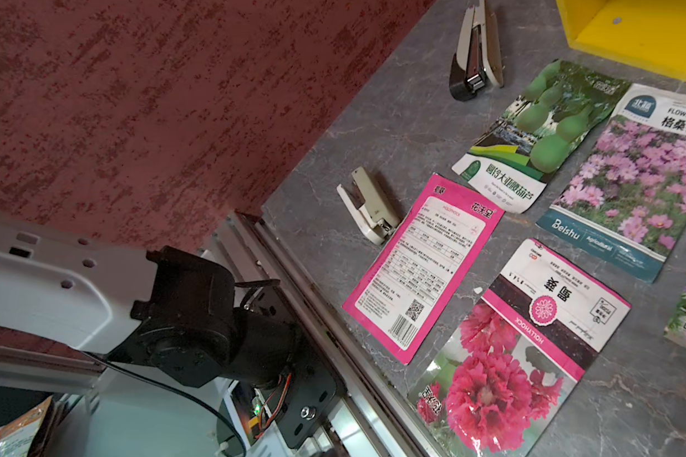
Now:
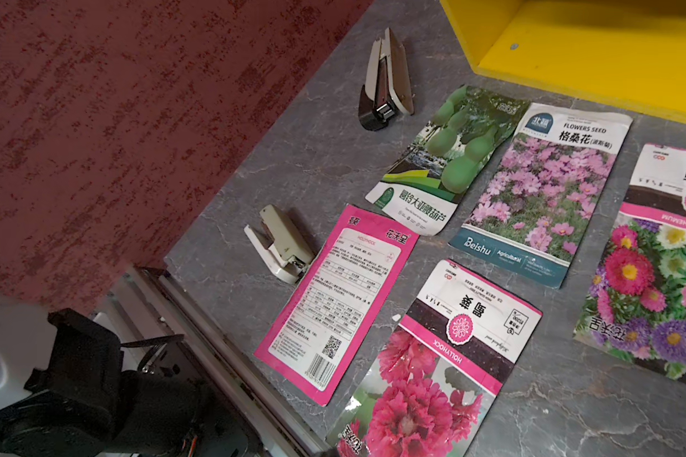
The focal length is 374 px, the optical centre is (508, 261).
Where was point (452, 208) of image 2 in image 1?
[540, 187]
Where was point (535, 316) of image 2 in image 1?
[623, 307]
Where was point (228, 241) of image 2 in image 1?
[319, 197]
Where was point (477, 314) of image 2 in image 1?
[562, 298]
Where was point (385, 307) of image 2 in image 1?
[467, 279]
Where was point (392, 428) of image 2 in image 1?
[472, 396]
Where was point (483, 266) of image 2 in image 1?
[570, 250]
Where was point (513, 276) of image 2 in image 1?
[601, 264]
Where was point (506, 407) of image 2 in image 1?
[587, 394]
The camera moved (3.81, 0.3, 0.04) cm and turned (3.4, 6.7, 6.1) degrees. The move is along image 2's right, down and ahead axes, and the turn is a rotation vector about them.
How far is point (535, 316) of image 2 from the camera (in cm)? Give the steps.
Same point in image 1: (623, 307)
Lens distortion: small
Corrected for the turn = (623, 307) rotated by (-3.4, -6.7, -6.1) degrees = (583, 318)
Shift in x = 583 - 535 = 48 px
Pixels from centre = 583 - 508 = 75 px
Depth = (focal length · move right - pixels from centre · move ahead) / shift = (374 · 3.81 - 75 · 0.04) / 48 = (1424.94 - 3) / 48 = 1421.94 / 48 = 29.6 cm
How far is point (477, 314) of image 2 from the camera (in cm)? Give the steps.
Same point in image 1: (562, 298)
Lens distortion: small
Corrected for the turn = (562, 298) rotated by (-3.4, -6.7, -6.1) degrees = (523, 316)
Shift in x = 523 - 477 = 46 px
Pixels from centre = 523 - 508 = 15 px
Depth = (focal length · move right - pixels from centre · move ahead) / shift = (374 · 3.81 - 15 · 0.04) / 46 = (1424.94 - 0.6) / 46 = 1424.34 / 46 = 31.0 cm
